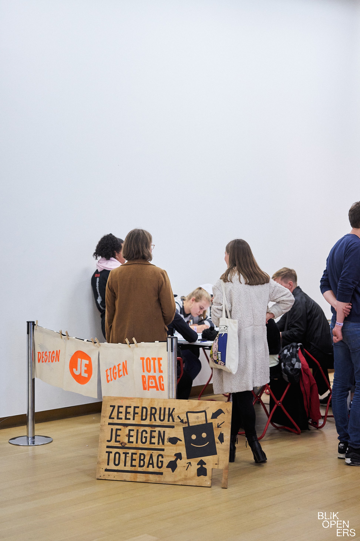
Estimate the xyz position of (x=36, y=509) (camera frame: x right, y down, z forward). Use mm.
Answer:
(-719, 1198, 2730)

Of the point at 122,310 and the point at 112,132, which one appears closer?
the point at 122,310

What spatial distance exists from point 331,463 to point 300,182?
407 centimetres

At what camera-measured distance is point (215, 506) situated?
272cm

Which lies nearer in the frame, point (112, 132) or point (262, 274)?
point (262, 274)

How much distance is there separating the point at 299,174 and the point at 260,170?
0.68 metres

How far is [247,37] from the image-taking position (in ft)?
20.1

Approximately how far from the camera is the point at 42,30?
463cm

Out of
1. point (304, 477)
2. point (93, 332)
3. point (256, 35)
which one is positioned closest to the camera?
point (304, 477)

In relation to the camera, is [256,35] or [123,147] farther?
[256,35]

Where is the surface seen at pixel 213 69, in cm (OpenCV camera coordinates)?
(36, -216, 584)

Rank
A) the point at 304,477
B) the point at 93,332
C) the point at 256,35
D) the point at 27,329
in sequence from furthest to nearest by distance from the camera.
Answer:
the point at 256,35, the point at 93,332, the point at 27,329, the point at 304,477

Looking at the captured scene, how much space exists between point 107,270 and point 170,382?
1799 mm

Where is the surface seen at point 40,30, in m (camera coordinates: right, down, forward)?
(-1.18, -2.04, 4.62)

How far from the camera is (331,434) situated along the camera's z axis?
417 cm

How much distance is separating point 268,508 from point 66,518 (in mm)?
987

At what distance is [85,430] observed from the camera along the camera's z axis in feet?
14.3

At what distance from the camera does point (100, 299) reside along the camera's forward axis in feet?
15.8

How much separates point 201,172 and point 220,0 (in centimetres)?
188

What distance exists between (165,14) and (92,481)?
14.5 feet

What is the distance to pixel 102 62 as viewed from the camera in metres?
5.00

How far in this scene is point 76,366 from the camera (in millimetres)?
3613

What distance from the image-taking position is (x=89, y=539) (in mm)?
2367
